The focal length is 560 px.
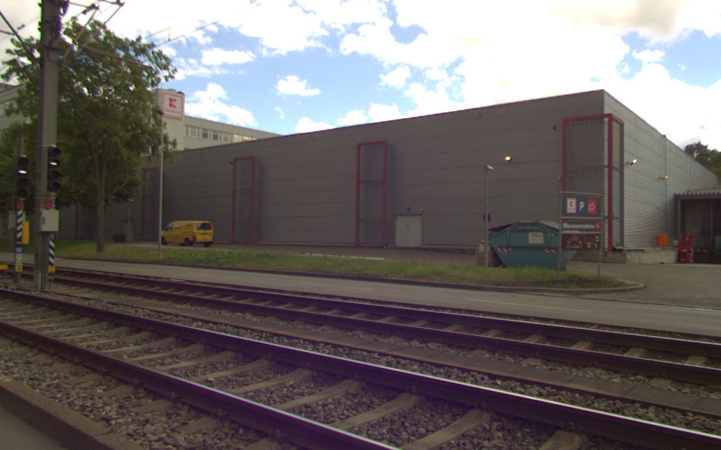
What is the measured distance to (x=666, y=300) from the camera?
14.6 metres

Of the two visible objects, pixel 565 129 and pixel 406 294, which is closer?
pixel 406 294

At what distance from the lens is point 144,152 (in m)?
38.1

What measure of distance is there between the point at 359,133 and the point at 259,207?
12338 millimetres

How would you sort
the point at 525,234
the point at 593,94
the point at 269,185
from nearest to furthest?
the point at 525,234 < the point at 593,94 < the point at 269,185

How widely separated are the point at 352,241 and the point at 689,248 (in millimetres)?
32534

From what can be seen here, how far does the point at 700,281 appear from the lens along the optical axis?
65.5 feet

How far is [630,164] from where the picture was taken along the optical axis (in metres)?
35.3

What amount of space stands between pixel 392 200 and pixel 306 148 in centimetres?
961

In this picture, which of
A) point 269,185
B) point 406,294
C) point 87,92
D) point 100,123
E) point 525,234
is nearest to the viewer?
point 406,294

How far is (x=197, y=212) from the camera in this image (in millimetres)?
54687

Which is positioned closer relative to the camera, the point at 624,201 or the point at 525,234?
the point at 525,234

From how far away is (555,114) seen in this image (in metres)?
33.0

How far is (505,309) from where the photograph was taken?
461 inches

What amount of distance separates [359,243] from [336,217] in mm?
3017

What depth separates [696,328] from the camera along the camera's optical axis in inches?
370

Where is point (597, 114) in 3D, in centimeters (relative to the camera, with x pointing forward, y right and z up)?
(3150, 1347, 610)

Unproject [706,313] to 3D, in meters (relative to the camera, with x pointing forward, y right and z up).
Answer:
(12.02, 7.44, -1.86)

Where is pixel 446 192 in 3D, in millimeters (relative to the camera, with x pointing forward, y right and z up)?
(37541, 5748, 2126)

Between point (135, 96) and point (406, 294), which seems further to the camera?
point (135, 96)

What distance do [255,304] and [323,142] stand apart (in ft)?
111

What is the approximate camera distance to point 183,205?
5634 centimetres

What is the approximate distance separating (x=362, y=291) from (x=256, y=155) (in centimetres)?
3603
